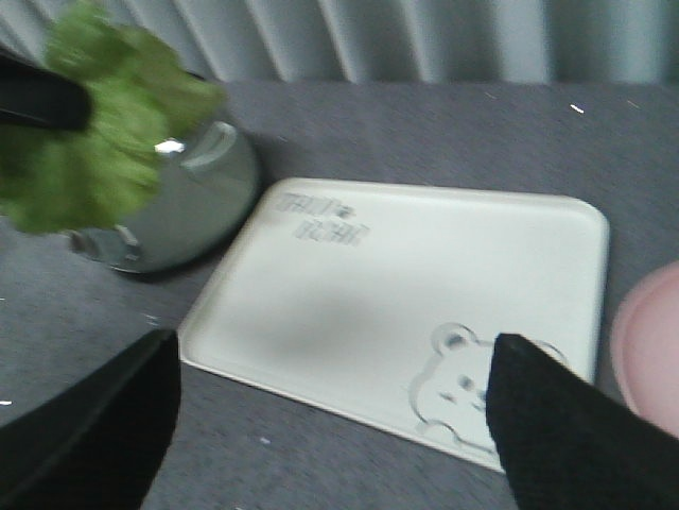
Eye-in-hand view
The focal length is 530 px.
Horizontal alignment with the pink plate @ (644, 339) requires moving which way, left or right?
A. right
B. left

A

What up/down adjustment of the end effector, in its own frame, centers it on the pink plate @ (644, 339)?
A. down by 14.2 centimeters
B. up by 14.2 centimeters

A

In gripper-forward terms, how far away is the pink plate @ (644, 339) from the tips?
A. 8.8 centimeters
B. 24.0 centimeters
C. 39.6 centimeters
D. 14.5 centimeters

B

